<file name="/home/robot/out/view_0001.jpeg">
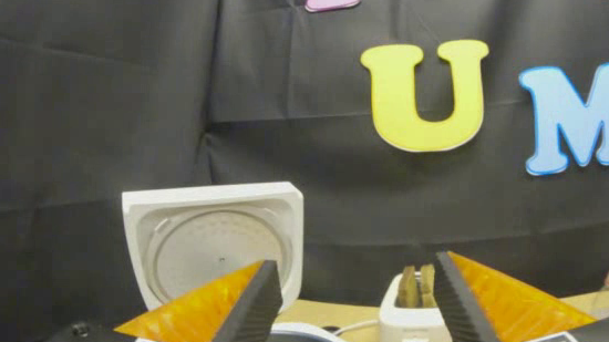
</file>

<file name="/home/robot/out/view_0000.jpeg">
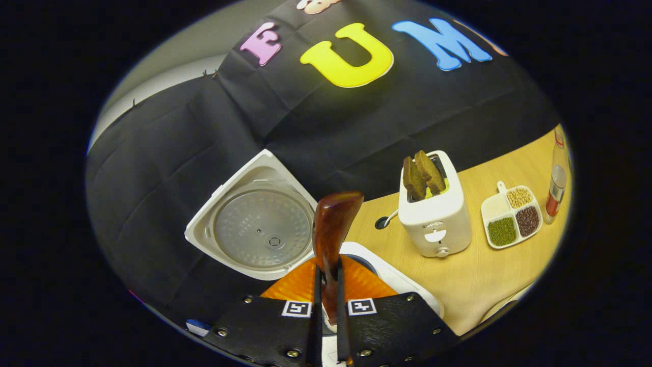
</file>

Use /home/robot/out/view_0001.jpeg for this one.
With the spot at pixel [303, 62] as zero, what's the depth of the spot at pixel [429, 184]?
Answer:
-5.7 inches
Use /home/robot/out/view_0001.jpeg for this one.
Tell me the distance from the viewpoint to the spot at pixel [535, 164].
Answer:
30.8 inches
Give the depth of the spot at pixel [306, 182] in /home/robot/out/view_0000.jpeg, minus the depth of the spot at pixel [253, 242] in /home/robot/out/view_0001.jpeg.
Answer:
12.9 inches
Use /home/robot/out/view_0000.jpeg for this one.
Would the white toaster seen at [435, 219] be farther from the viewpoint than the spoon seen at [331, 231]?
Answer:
yes
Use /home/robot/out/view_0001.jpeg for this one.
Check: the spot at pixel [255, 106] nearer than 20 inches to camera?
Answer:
no
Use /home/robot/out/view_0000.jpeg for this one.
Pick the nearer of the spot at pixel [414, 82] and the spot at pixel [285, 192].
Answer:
the spot at pixel [285, 192]
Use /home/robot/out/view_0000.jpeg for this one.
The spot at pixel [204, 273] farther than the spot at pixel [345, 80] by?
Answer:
4.9 inches
